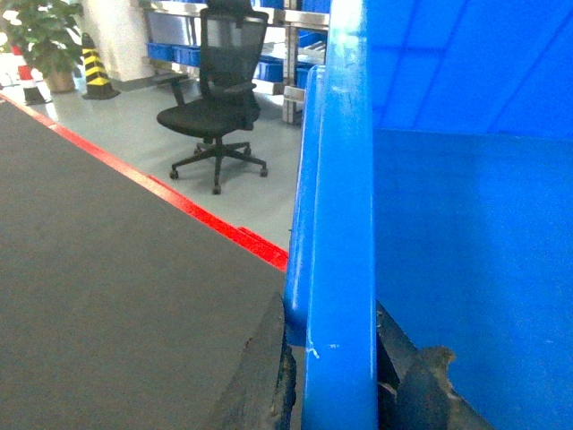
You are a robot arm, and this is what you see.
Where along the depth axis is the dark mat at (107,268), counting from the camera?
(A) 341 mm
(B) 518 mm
(B) 518 mm
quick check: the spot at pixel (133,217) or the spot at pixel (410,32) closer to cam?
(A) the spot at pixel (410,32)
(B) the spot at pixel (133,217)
(A) the spot at pixel (410,32)
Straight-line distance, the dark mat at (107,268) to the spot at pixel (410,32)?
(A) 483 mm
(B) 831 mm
(A) 483 mm
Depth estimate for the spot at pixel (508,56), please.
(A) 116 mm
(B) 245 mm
(B) 245 mm
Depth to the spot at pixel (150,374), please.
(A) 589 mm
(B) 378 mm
(B) 378 mm
